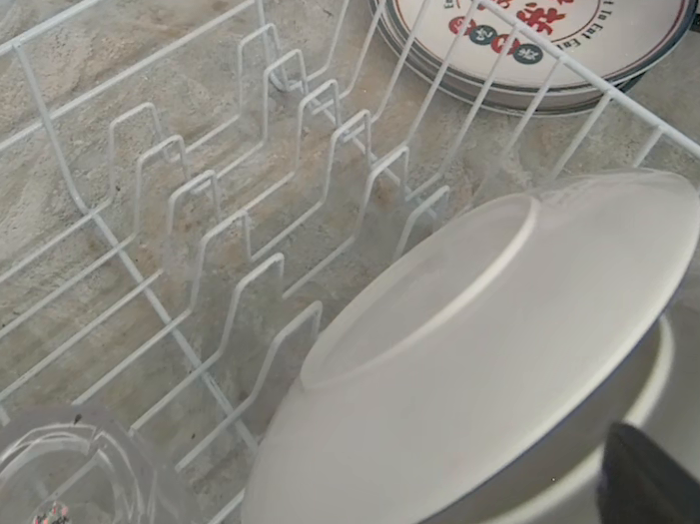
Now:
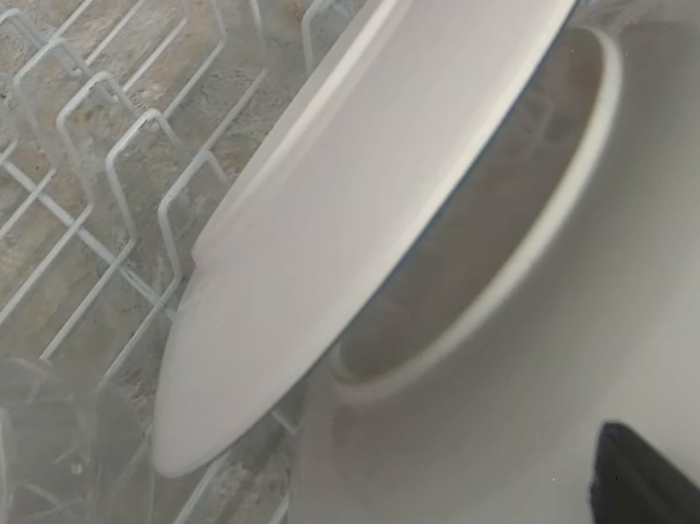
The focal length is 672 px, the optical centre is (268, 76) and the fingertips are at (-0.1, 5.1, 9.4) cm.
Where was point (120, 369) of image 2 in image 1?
[188, 464]
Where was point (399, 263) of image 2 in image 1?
[507, 465]
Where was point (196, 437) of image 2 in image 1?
out of view
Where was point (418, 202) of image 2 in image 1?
[533, 422]
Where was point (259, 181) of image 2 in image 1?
[391, 354]
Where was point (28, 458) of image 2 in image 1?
out of view
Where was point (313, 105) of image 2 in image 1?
[445, 311]
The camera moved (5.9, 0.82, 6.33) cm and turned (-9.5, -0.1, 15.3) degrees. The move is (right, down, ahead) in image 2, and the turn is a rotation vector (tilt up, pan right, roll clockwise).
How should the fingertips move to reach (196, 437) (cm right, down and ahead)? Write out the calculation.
Same point in image 1: out of view, so can't triangulate
Estimated depth: about 13.5 cm
Right of the camera: about -1.5 cm
Down from the camera: about 6.8 cm
From the fingertips = (right, down, depth) - fingertips = (-1.5, 6.8, 13.5) - (-0.1, 5.1, 9.4) = (-1.4, 1.7, 4.1) cm
Would closing now pinch that exact spot? no
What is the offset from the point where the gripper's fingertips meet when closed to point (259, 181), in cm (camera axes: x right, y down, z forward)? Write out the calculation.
Same point in image 1: (391, 354)
Lens distortion: small
With the camera's turn undone = (391, 354) rotated by (9.5, 0.1, -15.3) degrees = (438, 193)
Shift in x = 438 - 259 = 179 px
Pixels from centre = 438 - 268 = 170 px
Depth = (focal length * move right - pixels from centre * move ahead) / shift = (672 * 5.9 - 170 * 6.33) / 179 = (3964.8 - 1076.1) / 179 = 2888.7 / 179 = 16.1 cm
Right of the camera = (x - centre x) * depth / focal length = (259 - 268) * 16.1 / 672 = -0.2 cm
Down from the camera = (y - centre y) * depth / focal length = (181 - 76) * 16.1 / 672 = 2.5 cm
From the fingertips = (right, down, depth) - fingertips = (-0.2, 2.5, 16.1) - (-0.1, 5.1, 9.4) = (-0.1, -2.6, 6.7) cm
Would closing now pinch that exact spot? no
